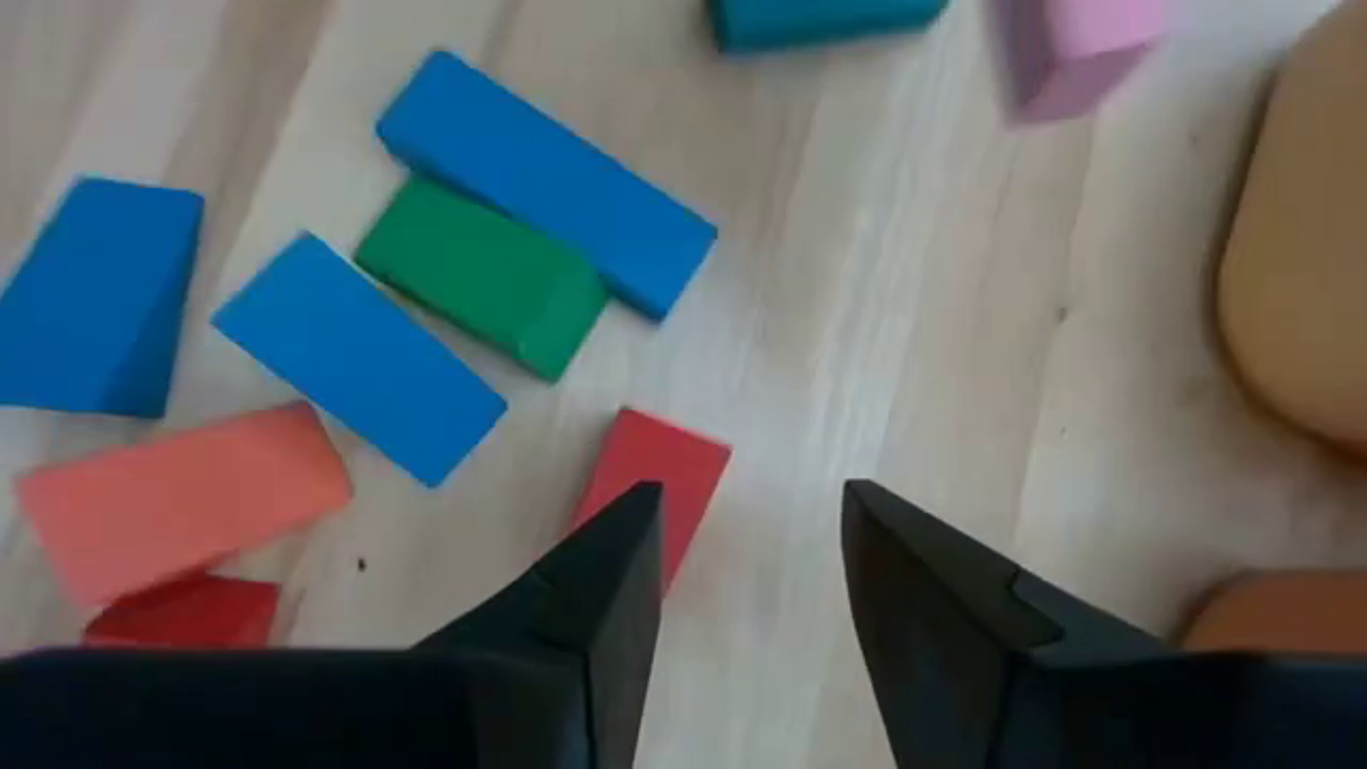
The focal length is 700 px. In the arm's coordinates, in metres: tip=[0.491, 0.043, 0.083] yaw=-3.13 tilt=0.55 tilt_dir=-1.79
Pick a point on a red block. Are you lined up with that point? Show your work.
Red block: at (665, 456)
Where the gripper would land: (696, 505)
Error right in the picture ≈ -0.008 m
Error up in the picture ≈ 0.012 m
Picture right, in the arm's axes = (cos(yaw), sin(yaw)) = (cos(-3.13), sin(-3.13)) = (-1.000, -0.012)
Picture up, in the arm's axes = (-sin(yaw), cos(yaw)) = (0.012, -1.000)
Move = error right × picture right + error up × picture up = -0.008 × (-1.000, -0.012) + 0.012 × (0.012, -1.000) = (0.008, -0.012) m
New position = tip + move = (0.491, 0.043) + (0.008, -0.012) = (0.499, 0.031) m
Length of the move = √(0.008² + (-0.012)²) = 0.014 m
Lined up (within 0.02 m)? 0.014 < 0.02, so yes
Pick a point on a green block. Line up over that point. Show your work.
Green block: at (481, 272)
Where the gripper would land: (696, 505)
Error right in the picture ≈ -0.054 m
Error up in the picture ≈ 0.058 m
Picture right, in the arm's axes = (cos(yaw), sin(yaw)) = (cos(-3.13), sin(-3.13)) = (-1.000, -0.012)
Picture up, in the arm's axes = (-sin(yaw), cos(yaw)) = (0.012, -1.000)
Move = error right × picture right + error up × picture up = -0.054 × (-1.000, -0.012) + 0.058 × (0.012, -1.000) = (0.055, -0.057) m
New position = tip + move = (0.491, 0.043) + (0.055, -0.057) = (0.546, -0.014) m
Length of the move = √(0.055² + (-0.057)²) = 0.079 m
Lined up before moving (within 0.02 m)? 0.079 ≥ 0.02, so no
